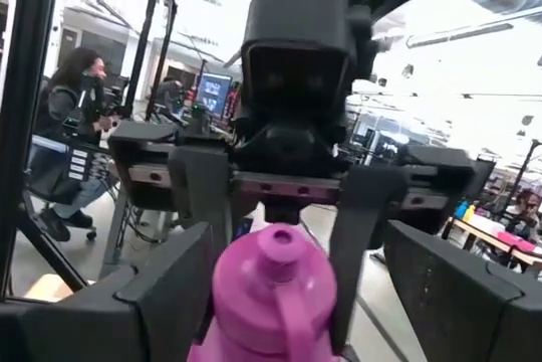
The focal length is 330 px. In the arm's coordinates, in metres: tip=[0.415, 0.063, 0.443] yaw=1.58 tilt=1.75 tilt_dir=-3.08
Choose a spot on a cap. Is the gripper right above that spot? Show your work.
Cap: pixel (275, 263)
Going straight down, the gripper lands at: (296, 251)
Error right in the image ≈ -0.006 m
Error up in the image ≈ -0.004 m
Image right, in the arm's axes = (cos(yaw), sin(yaw)) = (cos(1.58), sin(1.58)) = (-0.009, 1.000)
Image up, in the arm's axes = (-sin(yaw), cos(yaw)) = (-1.000, -0.009)
Move = error right × image right + error up × image up = -0.006 × (-0.009, 1.000) + (-0.004) × (-1.000, -0.009) = (0.004, -0.006) m
New position = tip + move = (0.415, 0.063) + (0.004, -0.006) = (0.419, 0.057) m
Distance to move = √(0.004² + (-0.006)²) = 0.007 m
Lined up (within 0.02 m)? 0.007 < 0.02, so yes
